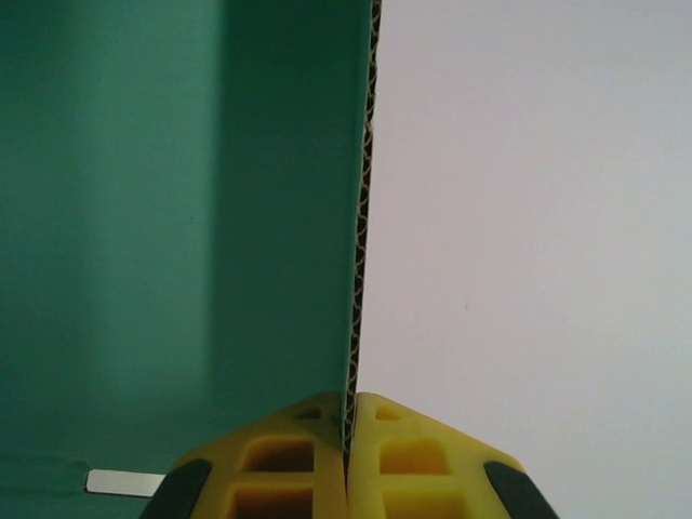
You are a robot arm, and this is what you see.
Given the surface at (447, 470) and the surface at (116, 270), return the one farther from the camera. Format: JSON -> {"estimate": "surface at (116, 270)"}
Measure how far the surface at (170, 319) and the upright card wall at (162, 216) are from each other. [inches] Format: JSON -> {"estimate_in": 1.3}
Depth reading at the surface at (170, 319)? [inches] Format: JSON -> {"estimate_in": 5.3}
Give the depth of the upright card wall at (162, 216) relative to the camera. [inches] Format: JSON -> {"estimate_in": 5.2}
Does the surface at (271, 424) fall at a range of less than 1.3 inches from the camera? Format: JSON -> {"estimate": false}
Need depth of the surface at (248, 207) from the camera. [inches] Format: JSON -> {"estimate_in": 5.2}
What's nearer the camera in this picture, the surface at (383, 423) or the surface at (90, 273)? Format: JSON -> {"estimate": "surface at (383, 423)"}
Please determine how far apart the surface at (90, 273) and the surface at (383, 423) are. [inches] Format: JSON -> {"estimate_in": 4.3}
